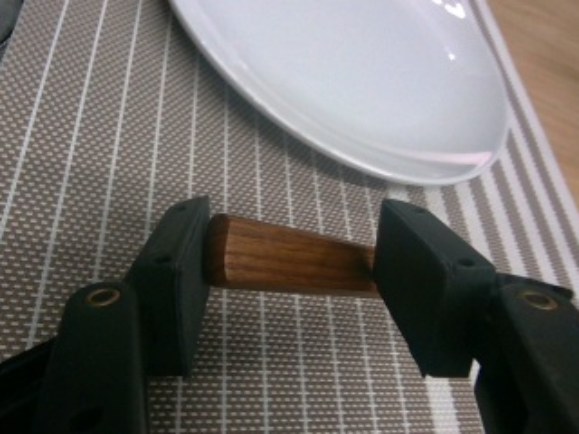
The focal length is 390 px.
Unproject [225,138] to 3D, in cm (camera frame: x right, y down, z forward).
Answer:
(-2.5, -3.0, 14.9)

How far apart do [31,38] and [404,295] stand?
0.144 metres

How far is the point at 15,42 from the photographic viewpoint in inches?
4.92

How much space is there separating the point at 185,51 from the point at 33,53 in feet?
0.184

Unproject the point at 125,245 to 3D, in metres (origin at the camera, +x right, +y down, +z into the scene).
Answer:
(-0.049, 0.008, 0.113)

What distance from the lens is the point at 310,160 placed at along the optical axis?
165 mm

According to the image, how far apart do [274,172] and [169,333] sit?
92 millimetres

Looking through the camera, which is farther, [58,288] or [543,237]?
[543,237]

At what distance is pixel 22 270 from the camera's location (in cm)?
9.8

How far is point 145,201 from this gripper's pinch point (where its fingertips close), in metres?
0.049

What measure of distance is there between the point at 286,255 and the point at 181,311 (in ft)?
0.112

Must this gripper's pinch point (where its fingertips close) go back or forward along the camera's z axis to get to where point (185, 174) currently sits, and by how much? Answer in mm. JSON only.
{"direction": "forward", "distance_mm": 20}

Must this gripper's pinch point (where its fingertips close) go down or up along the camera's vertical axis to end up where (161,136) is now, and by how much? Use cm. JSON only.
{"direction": "up", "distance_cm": 3.6}

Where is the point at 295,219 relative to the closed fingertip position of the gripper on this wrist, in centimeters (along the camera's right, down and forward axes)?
(0.2, -0.7, 3.4)

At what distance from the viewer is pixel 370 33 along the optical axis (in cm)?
22.4

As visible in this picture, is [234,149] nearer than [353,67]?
Yes

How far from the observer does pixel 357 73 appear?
0.664 ft

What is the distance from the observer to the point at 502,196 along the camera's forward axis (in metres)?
0.221

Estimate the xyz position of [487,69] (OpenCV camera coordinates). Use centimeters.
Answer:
(11.6, -8.7, 24.1)

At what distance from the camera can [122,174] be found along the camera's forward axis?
0.122 meters

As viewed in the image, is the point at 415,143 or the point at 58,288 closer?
the point at 58,288

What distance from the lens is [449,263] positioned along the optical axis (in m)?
0.075

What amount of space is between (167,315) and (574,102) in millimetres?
379

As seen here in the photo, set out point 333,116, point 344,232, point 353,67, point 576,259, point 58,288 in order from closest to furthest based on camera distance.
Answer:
point 58,288 → point 344,232 → point 333,116 → point 353,67 → point 576,259

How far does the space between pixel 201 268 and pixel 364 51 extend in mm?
172

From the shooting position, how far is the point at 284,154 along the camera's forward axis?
0.523 ft

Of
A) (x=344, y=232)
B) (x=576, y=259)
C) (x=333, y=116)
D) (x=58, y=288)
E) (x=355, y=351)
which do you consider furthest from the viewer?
(x=576, y=259)
